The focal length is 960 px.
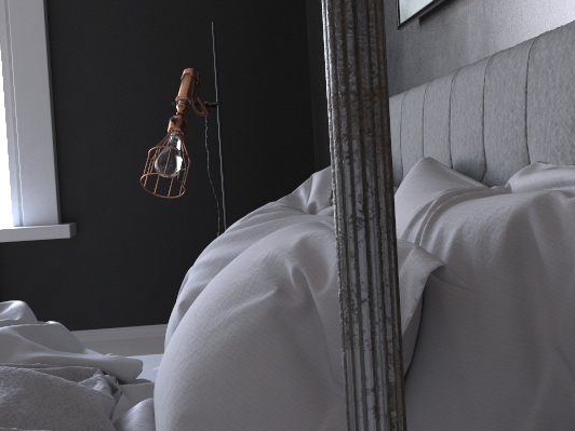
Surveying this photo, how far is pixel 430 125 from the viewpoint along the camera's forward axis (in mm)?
2237

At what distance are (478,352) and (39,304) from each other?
4108 millimetres

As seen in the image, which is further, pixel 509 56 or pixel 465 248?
pixel 509 56

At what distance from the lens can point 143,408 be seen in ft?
6.02

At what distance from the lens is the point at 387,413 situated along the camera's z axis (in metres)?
0.52

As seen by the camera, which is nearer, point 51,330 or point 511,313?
point 511,313

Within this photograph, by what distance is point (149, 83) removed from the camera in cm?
518

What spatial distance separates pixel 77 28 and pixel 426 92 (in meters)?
3.26

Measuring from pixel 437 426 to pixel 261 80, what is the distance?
13.2ft

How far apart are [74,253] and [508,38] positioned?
3.47m

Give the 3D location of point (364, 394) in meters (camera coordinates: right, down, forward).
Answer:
(0.04, 0.10, 0.52)

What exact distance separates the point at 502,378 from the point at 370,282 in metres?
0.91

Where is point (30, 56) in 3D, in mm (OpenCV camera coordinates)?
(-1332, -825, 4970)

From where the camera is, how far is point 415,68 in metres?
3.00

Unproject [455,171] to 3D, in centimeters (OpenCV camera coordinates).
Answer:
(33, -9, 186)

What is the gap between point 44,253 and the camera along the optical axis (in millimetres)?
5146

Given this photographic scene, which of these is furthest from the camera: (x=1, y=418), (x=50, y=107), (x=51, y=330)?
(x=50, y=107)

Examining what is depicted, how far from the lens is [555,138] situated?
1.50m

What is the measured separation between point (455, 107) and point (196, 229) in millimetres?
3315

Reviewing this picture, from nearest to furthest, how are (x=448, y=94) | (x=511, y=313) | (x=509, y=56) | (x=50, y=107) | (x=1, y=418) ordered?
(x=511, y=313), (x=1, y=418), (x=509, y=56), (x=448, y=94), (x=50, y=107)

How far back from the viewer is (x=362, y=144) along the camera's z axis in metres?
0.51

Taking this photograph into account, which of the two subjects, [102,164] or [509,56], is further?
[102,164]

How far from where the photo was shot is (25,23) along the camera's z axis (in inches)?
195
